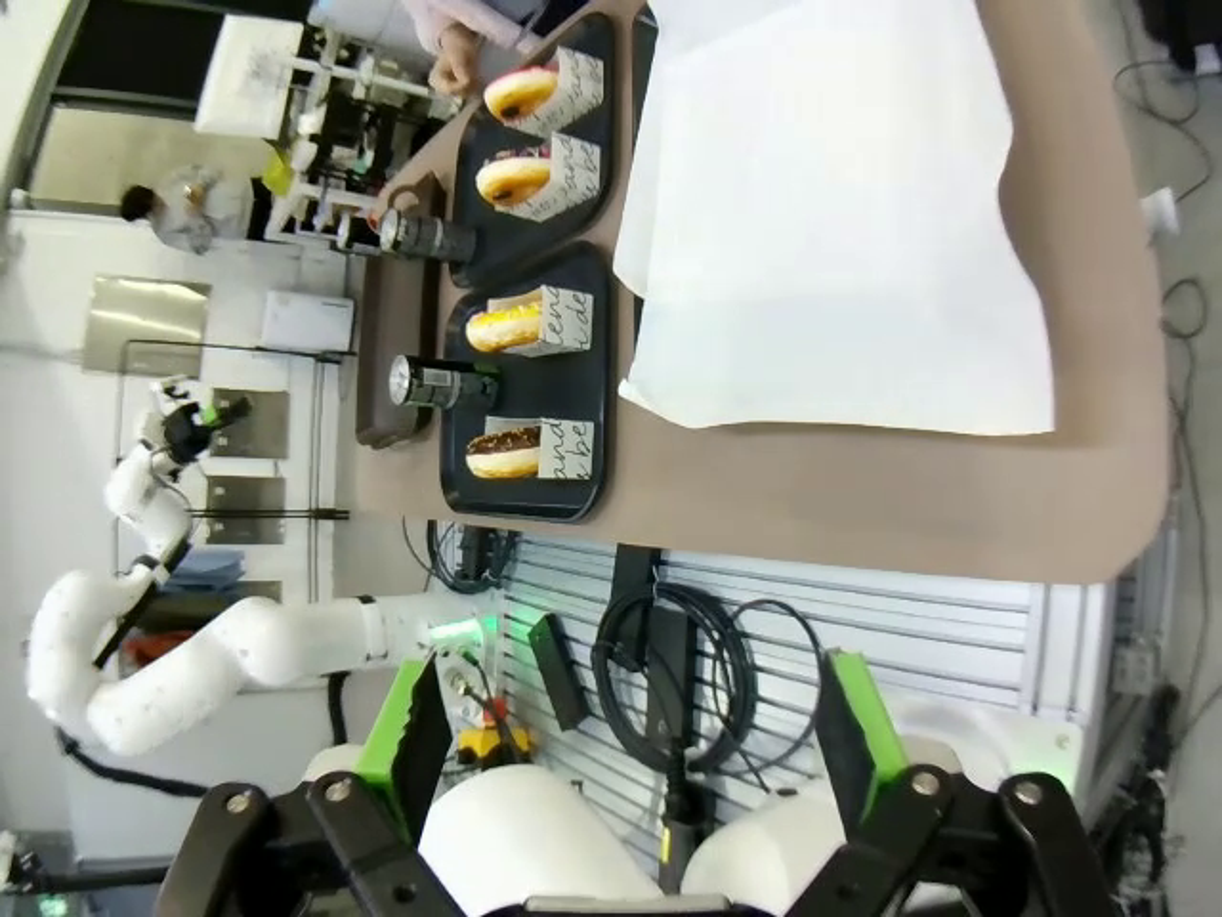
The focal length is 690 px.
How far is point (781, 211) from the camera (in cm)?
43.1
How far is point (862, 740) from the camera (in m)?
0.12
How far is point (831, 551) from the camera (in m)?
0.42
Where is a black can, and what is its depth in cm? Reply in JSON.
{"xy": [422, 383], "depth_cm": 69.0}
